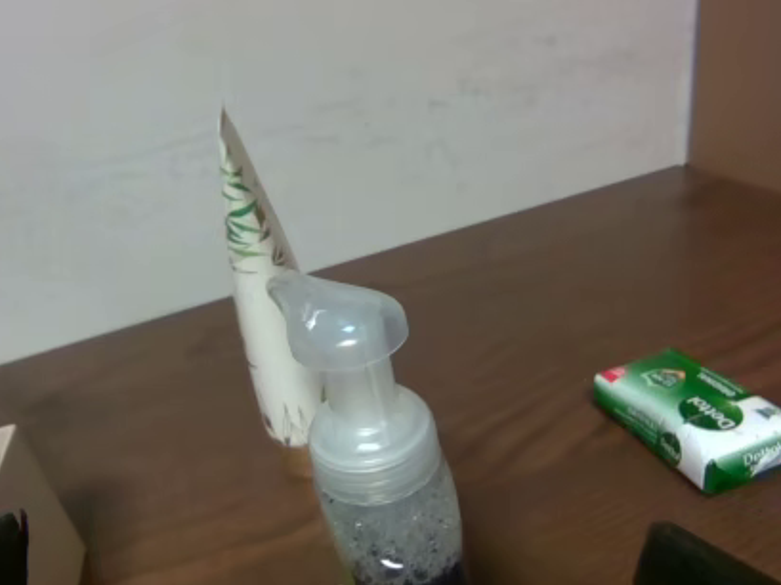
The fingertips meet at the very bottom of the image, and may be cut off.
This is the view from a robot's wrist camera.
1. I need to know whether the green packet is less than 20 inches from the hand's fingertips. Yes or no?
yes
